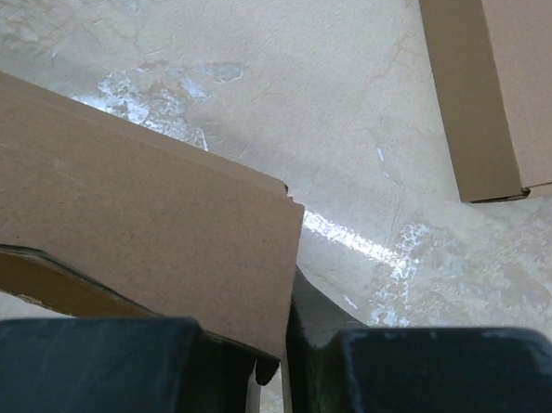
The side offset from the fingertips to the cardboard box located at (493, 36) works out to 12 centimetres to the right.
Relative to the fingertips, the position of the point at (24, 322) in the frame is lower.
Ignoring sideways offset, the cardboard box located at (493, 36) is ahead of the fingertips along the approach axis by 12 centimetres.
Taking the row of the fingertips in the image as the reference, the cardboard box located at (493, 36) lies above it.
